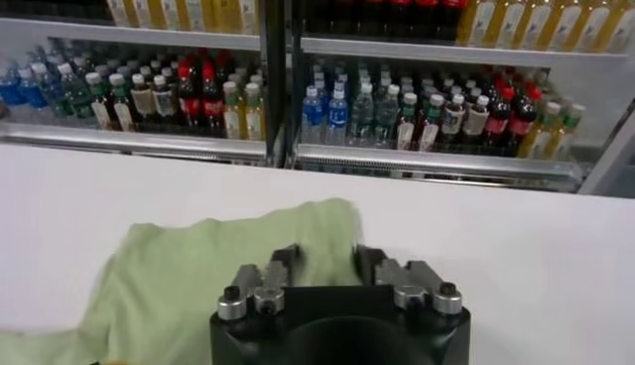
Need depth of the spot at 478,247 from the camera. In millimetres, please. Answer: 230 millimetres.
Need depth of the spot at 620,215 from the camera. In millimetres, please. Answer: 274 millimetres.
Need depth of the spot at 535,342 from the camera. In millimetres, please. Answer: 182 millimetres.
Need depth of the spot at 507,210 from the camera. In millimetres, please. Answer: 262 millimetres.
